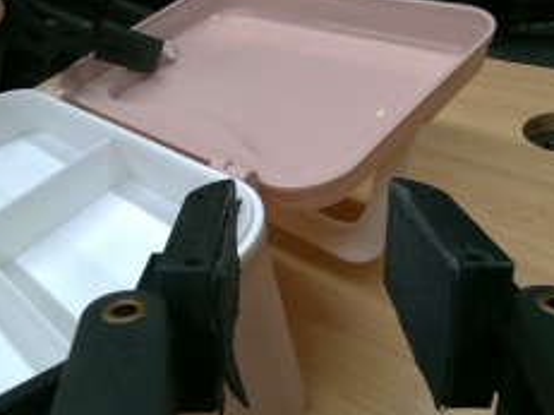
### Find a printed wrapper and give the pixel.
I can't answer that: there isn't a printed wrapper in the photo.

### Give a pixel on the lid, and its distance along the optical axis in inches.
(x=303, y=65), 11.9 inches

